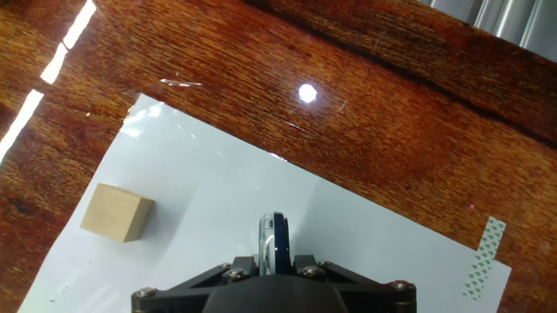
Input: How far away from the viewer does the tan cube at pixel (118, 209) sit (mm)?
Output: I'd say 252 mm.
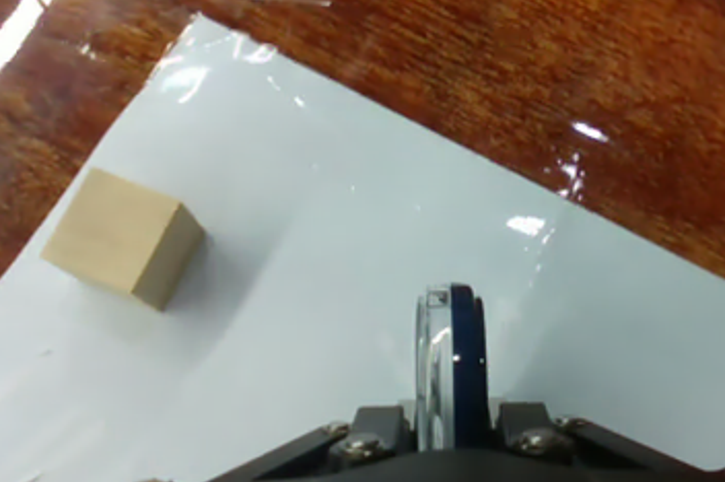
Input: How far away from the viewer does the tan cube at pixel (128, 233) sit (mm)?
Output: I'd say 272 mm.
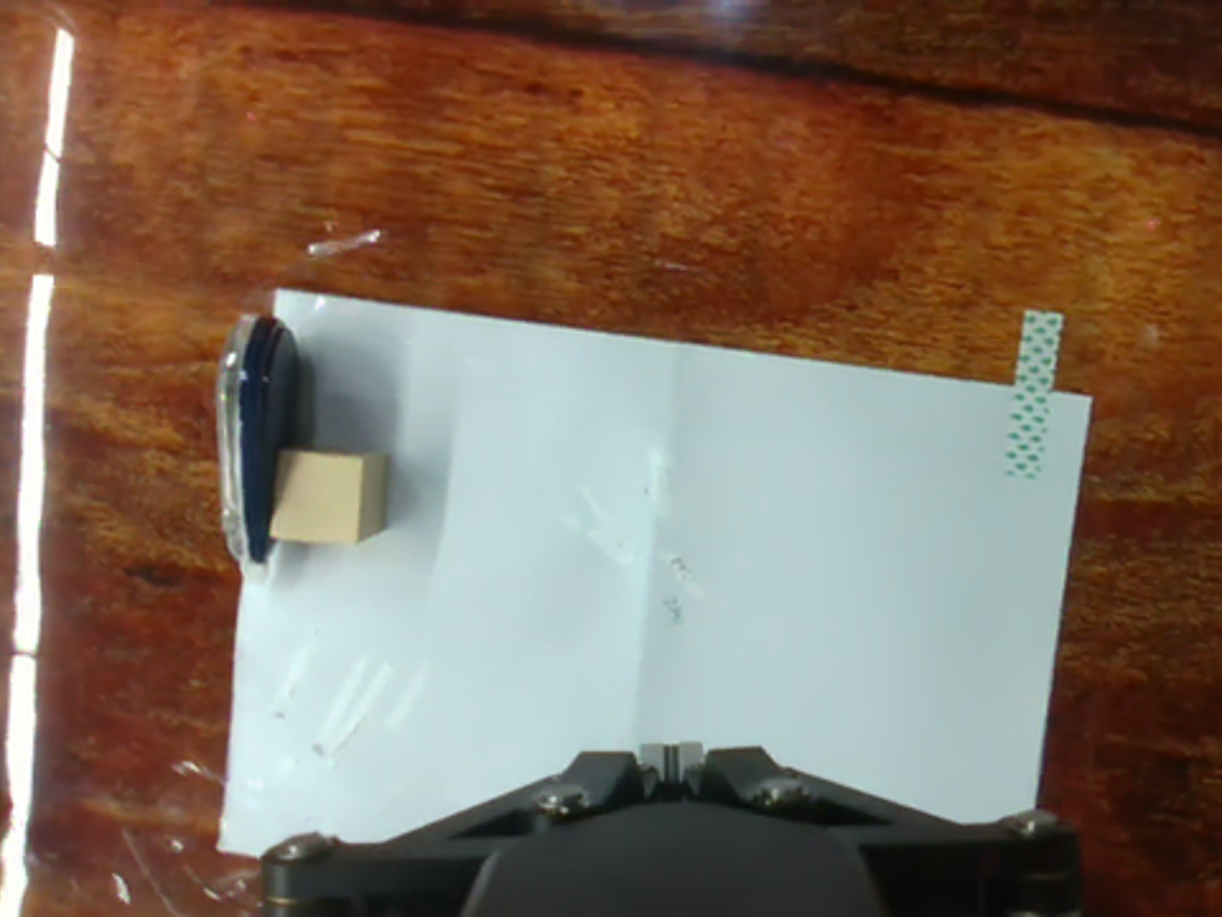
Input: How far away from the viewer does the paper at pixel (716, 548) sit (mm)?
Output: I'd say 422 mm.
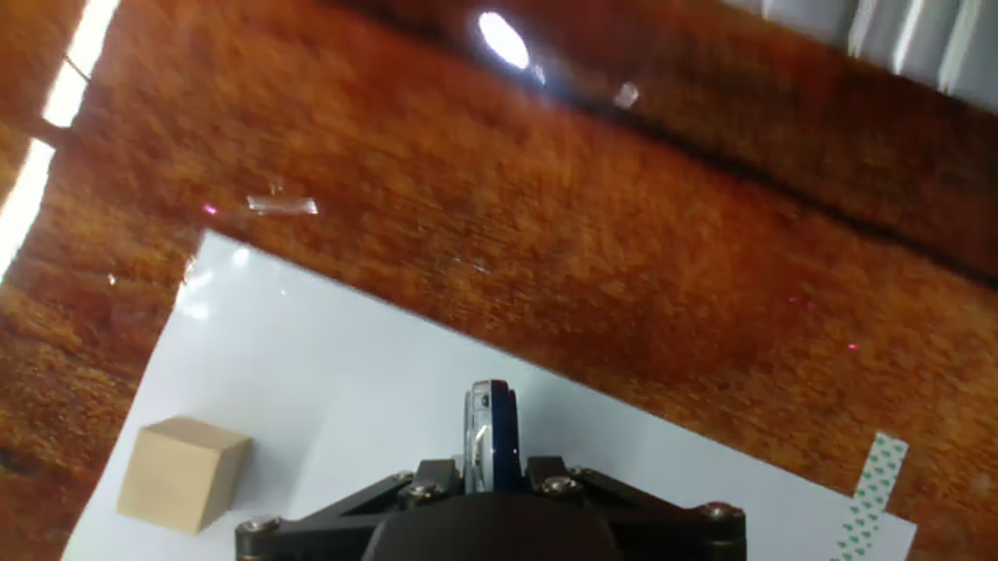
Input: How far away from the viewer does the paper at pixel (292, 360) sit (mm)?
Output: I'd say 273 mm.
